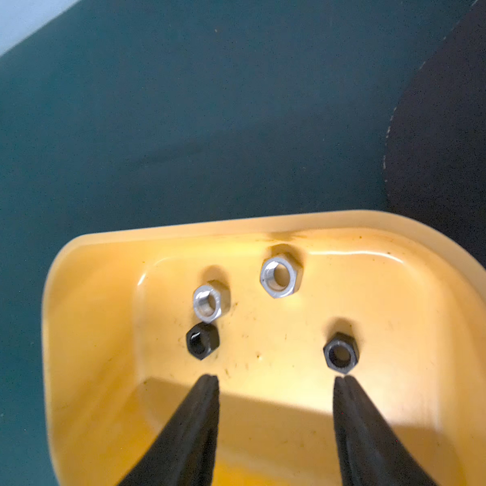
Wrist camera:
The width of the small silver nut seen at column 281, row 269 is 0.025 meters.
